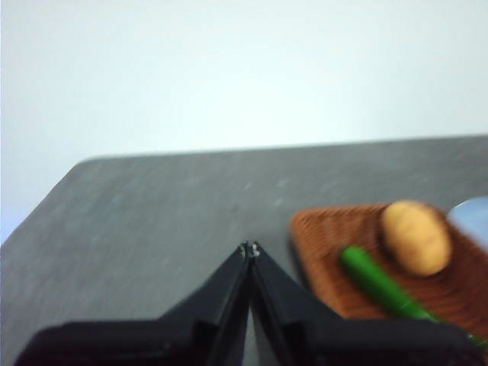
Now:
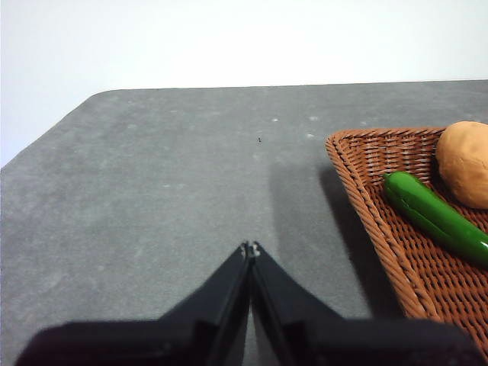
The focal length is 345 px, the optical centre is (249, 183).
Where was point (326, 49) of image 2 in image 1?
[290, 118]
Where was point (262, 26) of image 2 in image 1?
[233, 100]
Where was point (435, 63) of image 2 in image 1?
[384, 127]
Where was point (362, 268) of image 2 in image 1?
hidden
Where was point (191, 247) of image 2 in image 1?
hidden
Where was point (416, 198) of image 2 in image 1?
[362, 272]
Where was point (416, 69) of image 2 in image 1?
[368, 132]
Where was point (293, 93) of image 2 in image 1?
[263, 157]
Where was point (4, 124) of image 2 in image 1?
out of view
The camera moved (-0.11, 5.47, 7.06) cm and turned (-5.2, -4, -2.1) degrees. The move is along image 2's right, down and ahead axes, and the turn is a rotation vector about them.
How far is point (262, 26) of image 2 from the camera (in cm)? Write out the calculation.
Same point in image 1: (233, 100)
Lens distortion: small
Corrected for the turn = (233, 100) rotated by (5.2, 4, 2.1) degrees = (261, 66)
Parallax in y = 66 - 26 = 40 px
Pixels from centre = 66 - 183 = -117 px
Depth = (focal length * move down - pixels from centre * move ahead) / parallax = (345 * 5.47 - (-117) * 7.06) / 40 = (1887.15 - (-826.02)) / 40 = 2713.17 / 40 = 67.8 cm
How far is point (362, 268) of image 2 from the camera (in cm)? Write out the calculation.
Same point in image 1: hidden, so can't triangulate
Estimated depth ≈ 29.2 cm
